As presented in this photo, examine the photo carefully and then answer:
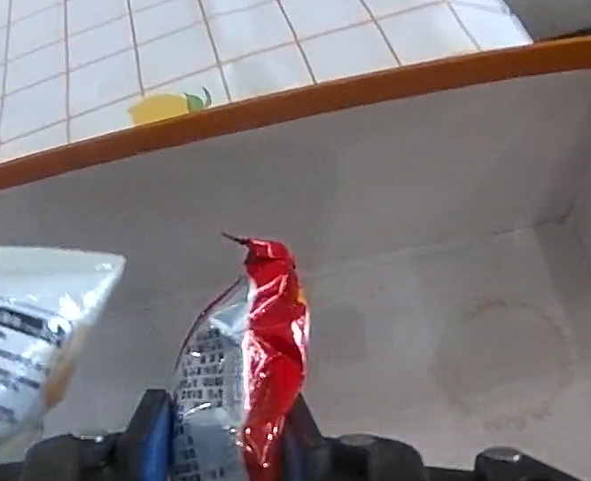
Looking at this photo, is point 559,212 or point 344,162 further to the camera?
point 559,212

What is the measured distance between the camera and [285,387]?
0.13 metres

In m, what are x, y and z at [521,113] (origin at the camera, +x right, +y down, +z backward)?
(0.082, -0.046, -0.228)

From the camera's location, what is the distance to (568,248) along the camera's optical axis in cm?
28.5

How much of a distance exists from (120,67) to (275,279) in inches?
11.93

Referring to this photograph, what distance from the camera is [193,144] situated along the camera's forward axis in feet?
0.72

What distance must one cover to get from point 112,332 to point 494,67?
0.661 feet

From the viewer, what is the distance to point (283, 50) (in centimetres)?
38.7

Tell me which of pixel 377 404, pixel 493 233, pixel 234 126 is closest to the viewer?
pixel 234 126

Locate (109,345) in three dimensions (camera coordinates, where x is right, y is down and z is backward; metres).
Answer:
(-0.085, 0.049, -0.296)

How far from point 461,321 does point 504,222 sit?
0.05 m

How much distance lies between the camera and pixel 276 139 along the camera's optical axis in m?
0.22

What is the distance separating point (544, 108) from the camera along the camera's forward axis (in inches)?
8.90

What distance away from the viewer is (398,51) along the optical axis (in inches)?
14.62

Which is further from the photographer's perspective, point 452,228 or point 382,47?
point 382,47

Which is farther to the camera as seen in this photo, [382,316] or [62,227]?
[382,316]

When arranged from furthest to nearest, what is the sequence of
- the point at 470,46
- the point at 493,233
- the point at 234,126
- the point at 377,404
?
1. the point at 470,46
2. the point at 493,233
3. the point at 377,404
4. the point at 234,126

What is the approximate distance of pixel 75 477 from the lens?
0.08m

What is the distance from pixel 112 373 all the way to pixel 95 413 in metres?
0.02

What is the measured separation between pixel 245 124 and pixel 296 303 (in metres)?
0.09

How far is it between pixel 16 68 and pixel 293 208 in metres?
0.28

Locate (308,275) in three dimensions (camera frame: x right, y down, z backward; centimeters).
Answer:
(0.6, 1.6, -29.9)

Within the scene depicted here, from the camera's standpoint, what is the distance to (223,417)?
4.97 inches
